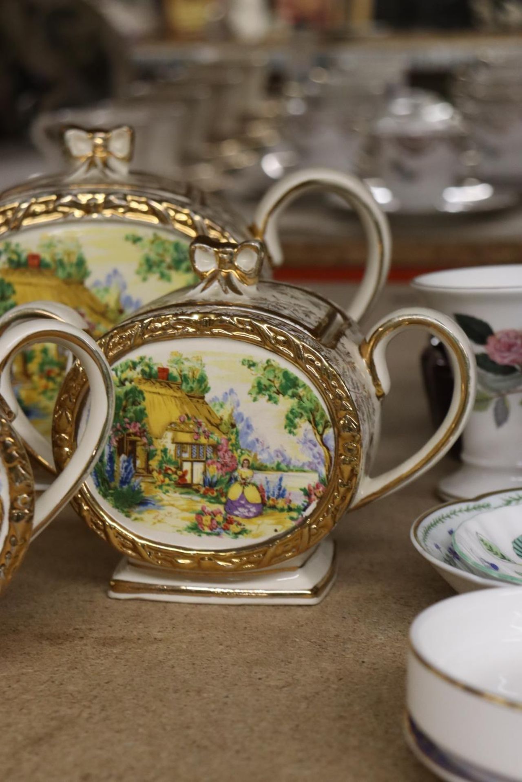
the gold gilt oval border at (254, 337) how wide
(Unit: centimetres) 11.3 centimetres
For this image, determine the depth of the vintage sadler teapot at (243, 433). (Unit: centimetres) 60.9 centimetres
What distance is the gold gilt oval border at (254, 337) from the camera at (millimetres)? 603 millimetres
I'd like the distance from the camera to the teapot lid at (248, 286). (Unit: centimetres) 62.4 centimetres
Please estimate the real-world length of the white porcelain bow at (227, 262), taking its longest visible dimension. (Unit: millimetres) 26 millimetres
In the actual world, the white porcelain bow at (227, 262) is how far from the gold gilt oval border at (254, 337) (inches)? 1.3 inches
